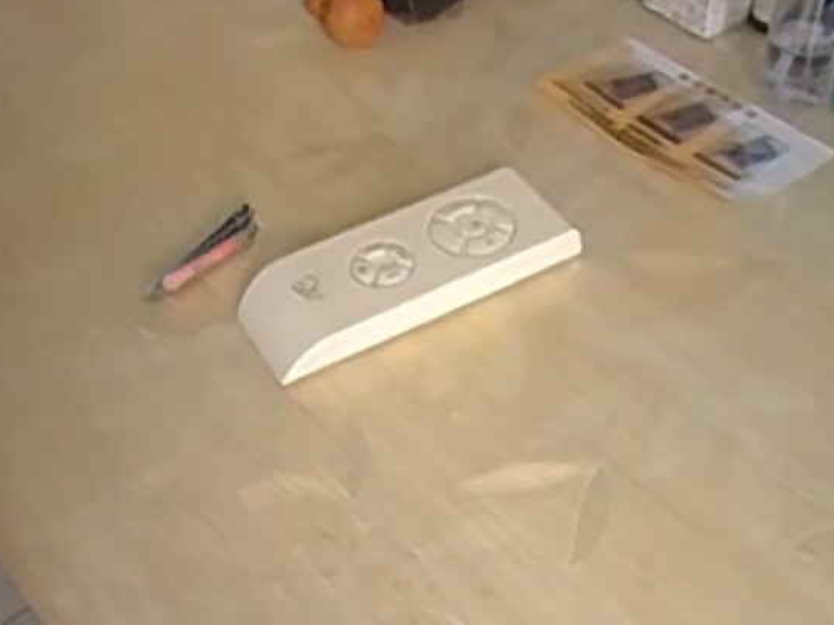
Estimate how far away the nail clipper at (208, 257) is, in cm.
48.9
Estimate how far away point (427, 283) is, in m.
0.465
